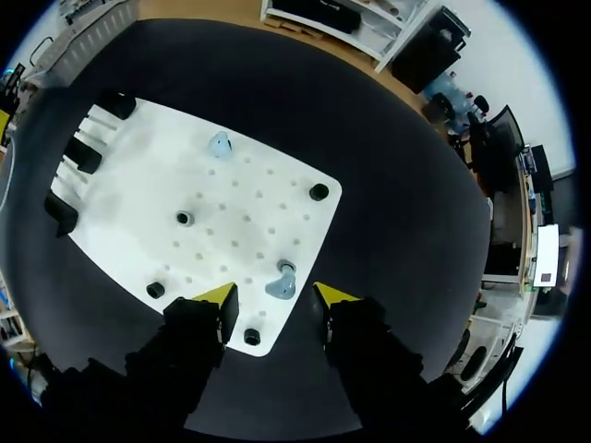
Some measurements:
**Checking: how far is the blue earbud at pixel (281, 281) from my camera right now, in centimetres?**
11.0 centimeters

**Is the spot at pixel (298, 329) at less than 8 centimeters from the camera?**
no

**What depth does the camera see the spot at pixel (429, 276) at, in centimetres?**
17.2 centimeters

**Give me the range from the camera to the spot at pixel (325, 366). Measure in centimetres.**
14.0 centimeters

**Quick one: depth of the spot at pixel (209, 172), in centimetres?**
14.0 centimeters

